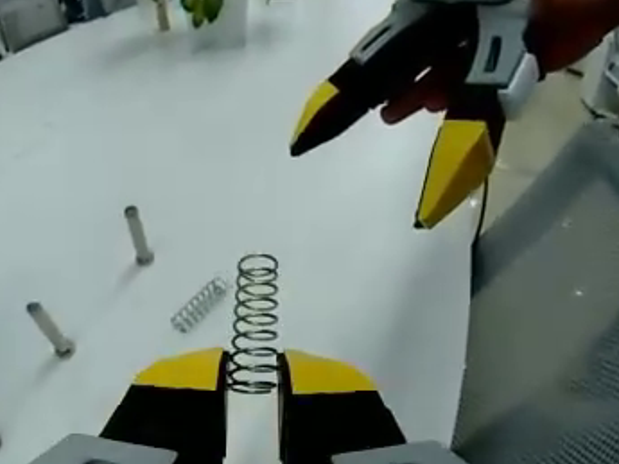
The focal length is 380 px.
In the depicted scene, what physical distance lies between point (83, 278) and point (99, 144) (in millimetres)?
234

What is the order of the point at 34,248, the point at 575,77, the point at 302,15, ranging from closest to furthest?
the point at 34,248 < the point at 302,15 < the point at 575,77

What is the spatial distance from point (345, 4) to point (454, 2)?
1231 mm

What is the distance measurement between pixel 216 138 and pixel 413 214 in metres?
0.26

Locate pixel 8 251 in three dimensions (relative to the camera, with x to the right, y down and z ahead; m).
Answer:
(-0.293, 0.031, 0.289)

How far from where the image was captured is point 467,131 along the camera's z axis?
14.4 centimetres

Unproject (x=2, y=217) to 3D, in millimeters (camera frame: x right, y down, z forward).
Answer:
(-335, -3, 319)

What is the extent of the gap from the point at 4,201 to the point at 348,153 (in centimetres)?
42.2

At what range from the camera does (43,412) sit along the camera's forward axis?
0.636 feet

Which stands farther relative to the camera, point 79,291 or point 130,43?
point 130,43

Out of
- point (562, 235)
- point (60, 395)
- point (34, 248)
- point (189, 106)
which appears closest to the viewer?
point (60, 395)

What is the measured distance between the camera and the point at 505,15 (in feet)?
0.51

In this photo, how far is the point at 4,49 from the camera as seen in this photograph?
6.329ft

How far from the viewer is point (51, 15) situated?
174.1 centimetres

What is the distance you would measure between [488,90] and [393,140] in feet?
1.11

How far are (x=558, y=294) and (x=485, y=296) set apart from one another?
7.6cm

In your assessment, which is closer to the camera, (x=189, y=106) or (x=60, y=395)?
(x=60, y=395)

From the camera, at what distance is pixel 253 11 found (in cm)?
103.0

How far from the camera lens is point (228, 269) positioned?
0.31 metres

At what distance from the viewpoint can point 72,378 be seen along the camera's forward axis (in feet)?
0.71

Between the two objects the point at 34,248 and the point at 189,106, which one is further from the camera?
the point at 189,106

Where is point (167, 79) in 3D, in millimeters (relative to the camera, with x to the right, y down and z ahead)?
(-250, -268, 599)

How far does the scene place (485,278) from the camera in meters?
0.33
